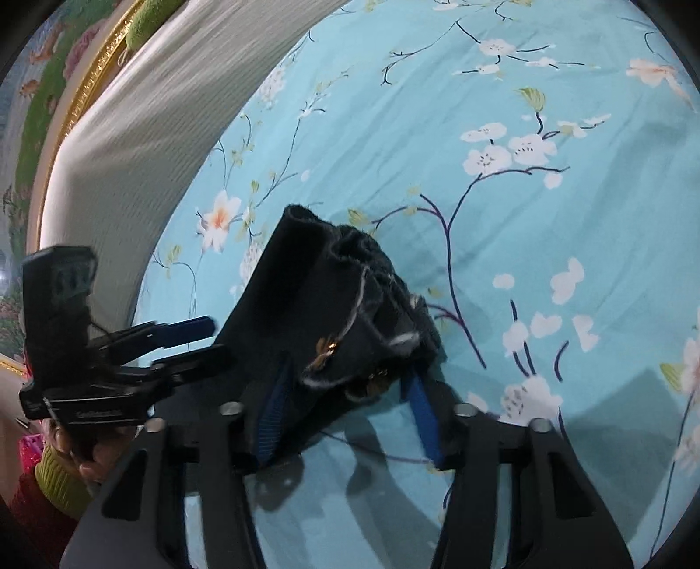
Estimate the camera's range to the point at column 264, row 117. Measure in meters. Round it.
0.35 m

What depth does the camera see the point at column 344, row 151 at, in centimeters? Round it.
22 cm

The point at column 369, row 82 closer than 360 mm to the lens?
yes

